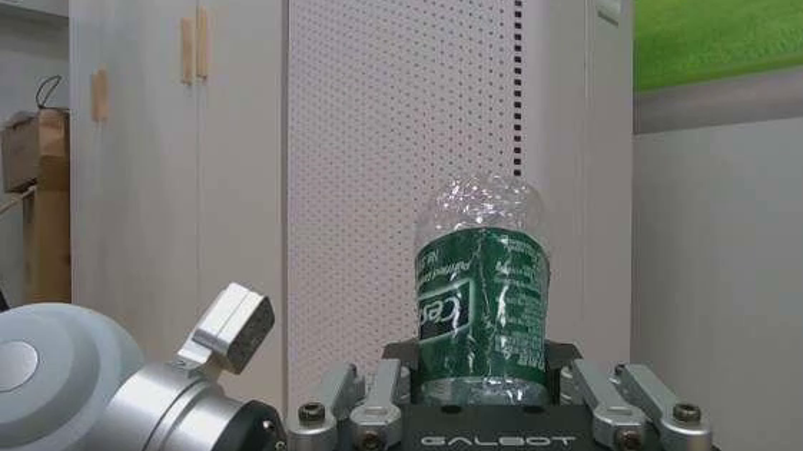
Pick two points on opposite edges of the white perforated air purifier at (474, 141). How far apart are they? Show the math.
Physical span ≈ 59.5 cm
Edges: (288, 141), (630, 141)
Span in pixels = 630 - 288 = 342 px
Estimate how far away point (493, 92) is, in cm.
70.4
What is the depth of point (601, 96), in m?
0.798
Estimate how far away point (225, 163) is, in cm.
126.8
